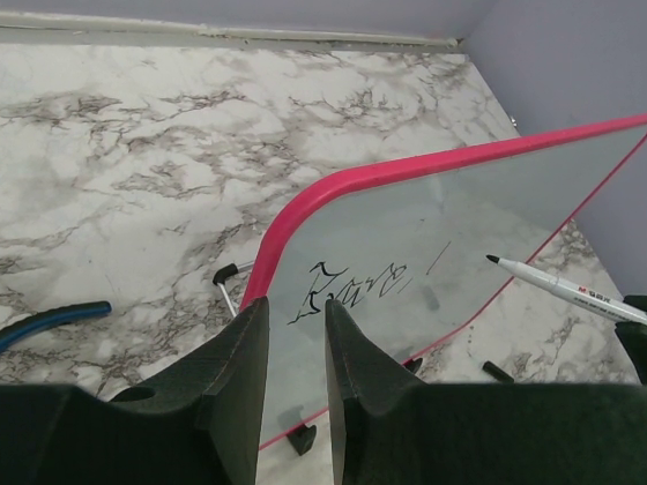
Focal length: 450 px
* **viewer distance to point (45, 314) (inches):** 12.6
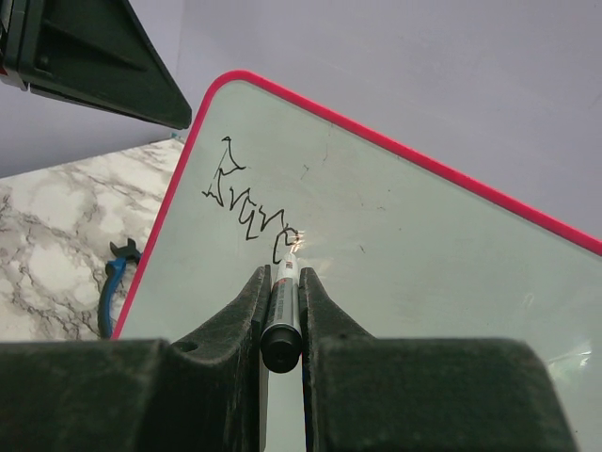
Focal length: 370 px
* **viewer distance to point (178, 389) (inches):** 1.8
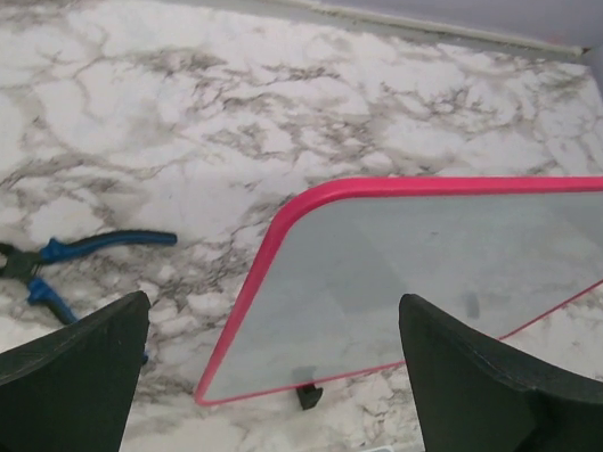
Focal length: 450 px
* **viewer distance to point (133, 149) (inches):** 16.9
